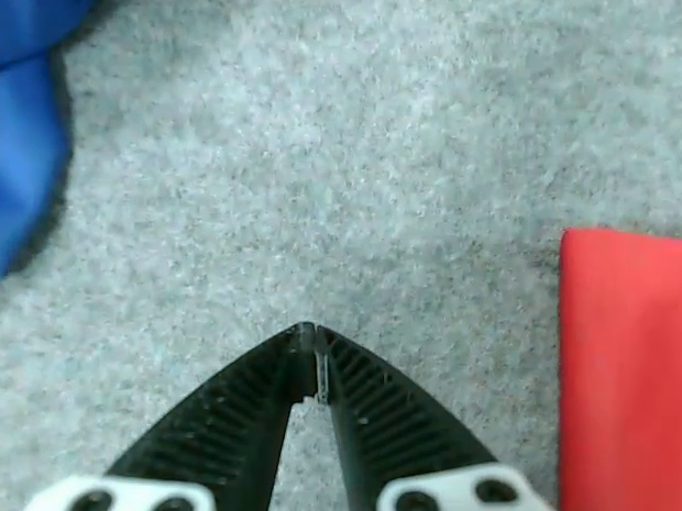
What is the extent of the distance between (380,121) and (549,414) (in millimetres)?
102

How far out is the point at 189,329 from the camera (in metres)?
0.142

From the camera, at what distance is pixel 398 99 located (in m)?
0.153

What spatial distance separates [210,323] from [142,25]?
8.9 cm

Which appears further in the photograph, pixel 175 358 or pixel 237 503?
pixel 175 358

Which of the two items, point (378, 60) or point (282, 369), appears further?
point (378, 60)

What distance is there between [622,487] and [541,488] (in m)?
0.022

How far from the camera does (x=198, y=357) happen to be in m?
0.142

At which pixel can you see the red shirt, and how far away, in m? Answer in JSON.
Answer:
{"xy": [630, 367], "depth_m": 0.140}

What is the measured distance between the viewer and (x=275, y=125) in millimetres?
148

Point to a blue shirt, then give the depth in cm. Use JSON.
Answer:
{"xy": [25, 125], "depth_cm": 13.3}

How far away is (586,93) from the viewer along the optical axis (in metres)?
0.159

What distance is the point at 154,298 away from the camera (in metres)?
0.141

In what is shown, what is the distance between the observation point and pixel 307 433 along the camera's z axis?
0.144 meters

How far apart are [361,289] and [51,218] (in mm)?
90

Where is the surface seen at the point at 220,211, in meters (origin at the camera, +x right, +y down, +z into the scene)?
(-0.035, -0.013, 0.145)

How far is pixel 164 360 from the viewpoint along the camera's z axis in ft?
0.462

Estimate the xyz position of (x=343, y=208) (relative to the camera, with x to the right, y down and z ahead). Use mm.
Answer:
(1, -14, 149)
